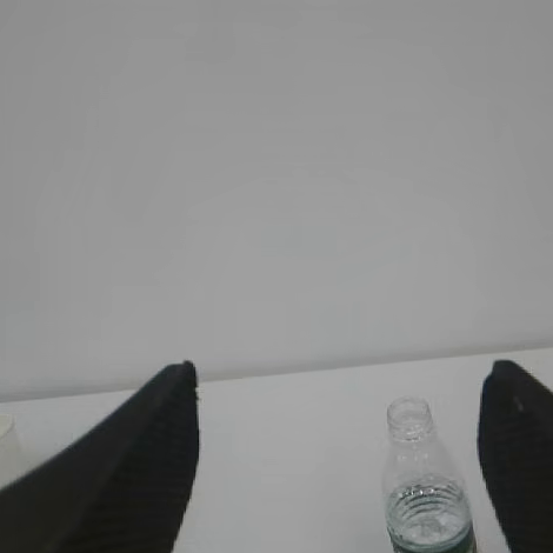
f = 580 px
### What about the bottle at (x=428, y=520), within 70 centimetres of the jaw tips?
yep

